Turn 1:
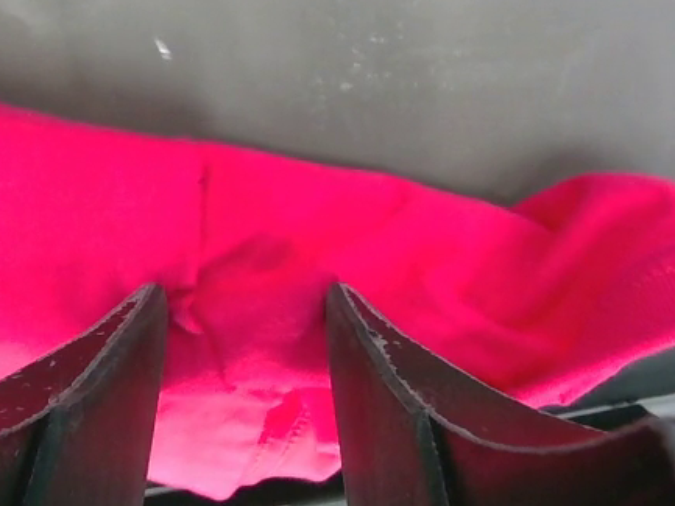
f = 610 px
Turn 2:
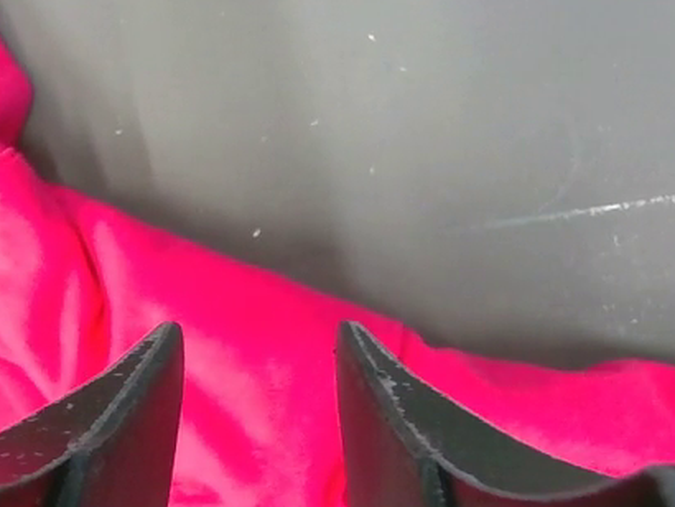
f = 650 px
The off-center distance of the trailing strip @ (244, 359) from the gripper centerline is 6 millimeters left.
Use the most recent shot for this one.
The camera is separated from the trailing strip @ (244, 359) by 202 millimeters.
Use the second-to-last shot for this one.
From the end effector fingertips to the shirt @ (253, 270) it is 7 millimeters.
